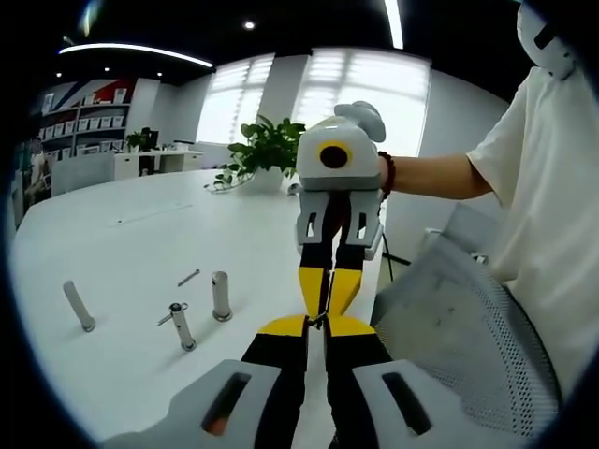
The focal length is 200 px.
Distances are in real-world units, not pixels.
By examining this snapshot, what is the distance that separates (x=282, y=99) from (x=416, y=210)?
2.381 meters

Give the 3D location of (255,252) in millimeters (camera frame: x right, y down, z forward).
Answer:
(-115, 48, 388)

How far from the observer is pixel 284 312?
0.839 ft

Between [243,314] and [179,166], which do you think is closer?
[243,314]

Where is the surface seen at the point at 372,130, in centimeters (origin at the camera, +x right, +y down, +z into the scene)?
(5.3, -8.7, 15.5)

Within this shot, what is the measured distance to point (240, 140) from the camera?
2.974 metres

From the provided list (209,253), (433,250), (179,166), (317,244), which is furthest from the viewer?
(179,166)

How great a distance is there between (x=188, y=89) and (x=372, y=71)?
424.9cm

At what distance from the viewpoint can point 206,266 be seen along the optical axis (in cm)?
30.2

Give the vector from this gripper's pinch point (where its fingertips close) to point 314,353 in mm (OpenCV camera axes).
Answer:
(-1, 89, 85)

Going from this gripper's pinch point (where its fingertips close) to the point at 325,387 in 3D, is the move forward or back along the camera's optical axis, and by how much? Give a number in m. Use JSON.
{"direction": "forward", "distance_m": 0.041}

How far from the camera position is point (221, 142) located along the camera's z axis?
315.4 cm

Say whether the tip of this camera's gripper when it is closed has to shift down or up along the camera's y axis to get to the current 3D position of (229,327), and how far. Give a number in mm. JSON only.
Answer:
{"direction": "down", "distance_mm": 63}

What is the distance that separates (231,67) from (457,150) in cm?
413.4

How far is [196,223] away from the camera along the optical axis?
44.0 cm

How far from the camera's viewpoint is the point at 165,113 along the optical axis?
334.6cm

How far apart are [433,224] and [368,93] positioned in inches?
72.52

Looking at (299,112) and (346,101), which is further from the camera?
(299,112)

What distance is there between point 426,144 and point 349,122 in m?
2.341

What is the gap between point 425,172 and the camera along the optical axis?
241mm

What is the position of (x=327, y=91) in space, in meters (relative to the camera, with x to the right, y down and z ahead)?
(0.194, -1.856, 2.210)

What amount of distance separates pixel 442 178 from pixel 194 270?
0.416m

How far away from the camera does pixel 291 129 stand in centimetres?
80.0

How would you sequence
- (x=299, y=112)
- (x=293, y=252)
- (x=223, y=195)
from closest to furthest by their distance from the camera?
(x=293, y=252), (x=223, y=195), (x=299, y=112)

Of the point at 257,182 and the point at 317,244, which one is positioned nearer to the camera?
the point at 317,244

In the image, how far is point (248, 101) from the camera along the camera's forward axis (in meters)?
2.739

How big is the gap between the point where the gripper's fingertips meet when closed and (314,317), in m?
0.019
